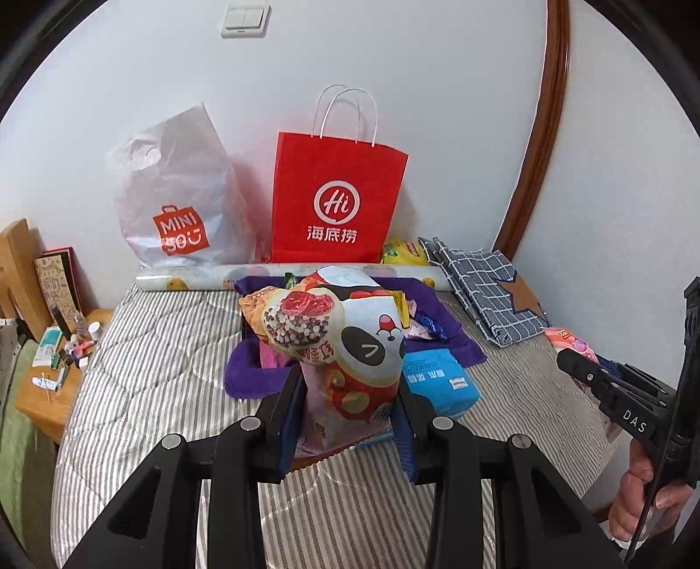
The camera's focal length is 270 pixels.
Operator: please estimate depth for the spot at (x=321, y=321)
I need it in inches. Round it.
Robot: 3 inches
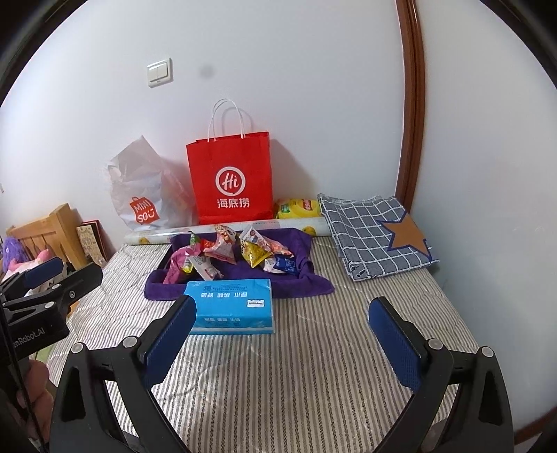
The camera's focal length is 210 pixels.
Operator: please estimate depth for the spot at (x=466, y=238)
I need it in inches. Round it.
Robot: 16 inches
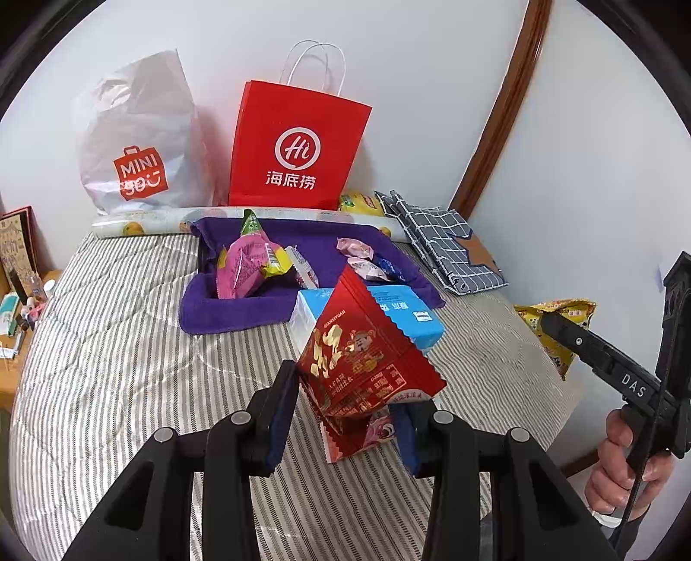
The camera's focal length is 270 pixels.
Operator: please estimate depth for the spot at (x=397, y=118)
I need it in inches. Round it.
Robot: 21 inches
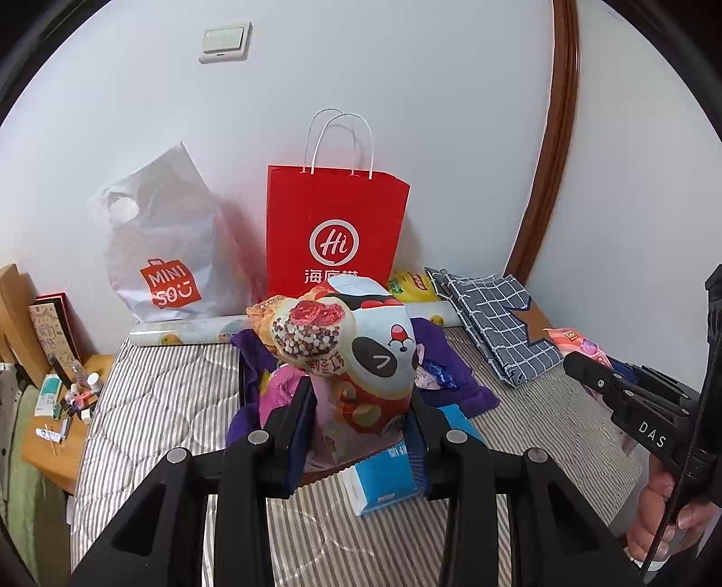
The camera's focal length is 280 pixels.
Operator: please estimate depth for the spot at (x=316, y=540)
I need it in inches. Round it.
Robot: 8 inches
